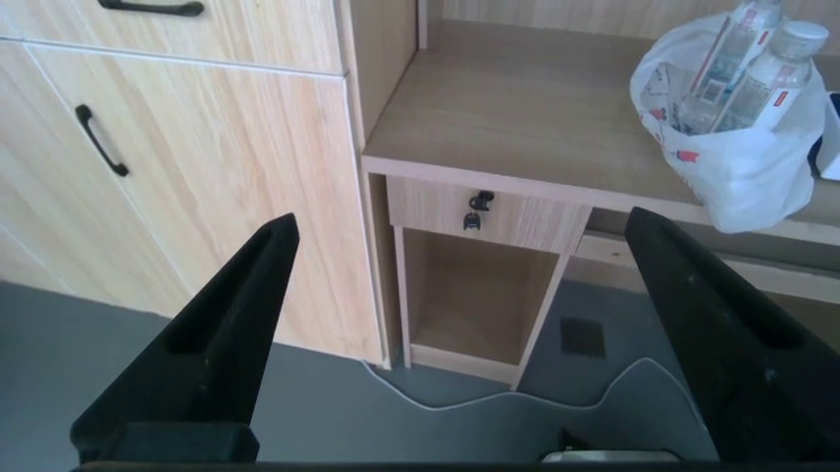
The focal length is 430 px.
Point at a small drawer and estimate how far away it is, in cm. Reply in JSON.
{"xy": [526, 222], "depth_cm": 57.1}
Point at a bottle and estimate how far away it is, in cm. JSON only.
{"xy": [777, 76], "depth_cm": 39.7}
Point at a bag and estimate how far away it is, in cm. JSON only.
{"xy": [742, 168], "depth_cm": 42.3}
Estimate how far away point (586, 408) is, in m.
0.942
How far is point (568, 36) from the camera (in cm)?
73.8
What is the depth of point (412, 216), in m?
0.612
